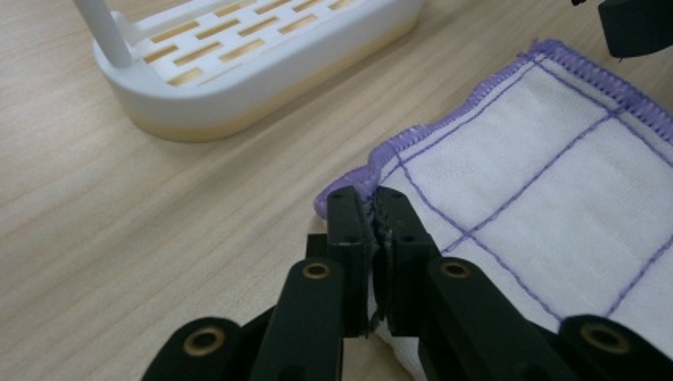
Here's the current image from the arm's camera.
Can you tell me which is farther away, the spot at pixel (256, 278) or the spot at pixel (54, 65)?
The spot at pixel (54, 65).

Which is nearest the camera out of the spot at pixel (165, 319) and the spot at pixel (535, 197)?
The spot at pixel (165, 319).

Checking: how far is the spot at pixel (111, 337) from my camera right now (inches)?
3.9 in.

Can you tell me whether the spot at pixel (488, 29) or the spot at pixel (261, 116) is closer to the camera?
The spot at pixel (261, 116).

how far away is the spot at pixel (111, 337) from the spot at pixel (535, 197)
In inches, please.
6.2 in.

